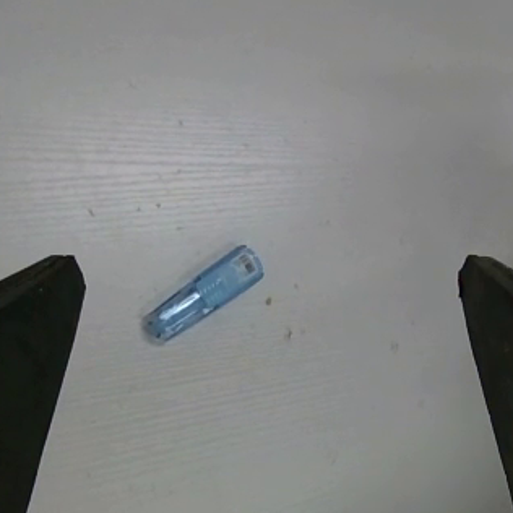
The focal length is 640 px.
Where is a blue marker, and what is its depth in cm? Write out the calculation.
Location: (234, 271)
Endpoints: (150, 333), (257, 257)
Size in pixels = √((257 − 150)² + (333 − 257)²) = 131 px
Real size ≈ 8.5 cm
Depth = focal length × real size ÷ size in pixels = 640 × 8.5 ÷ 131 = 41.5 cm
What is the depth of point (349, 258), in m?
0.474
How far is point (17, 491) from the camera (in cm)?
11.6
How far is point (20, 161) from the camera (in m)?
0.378
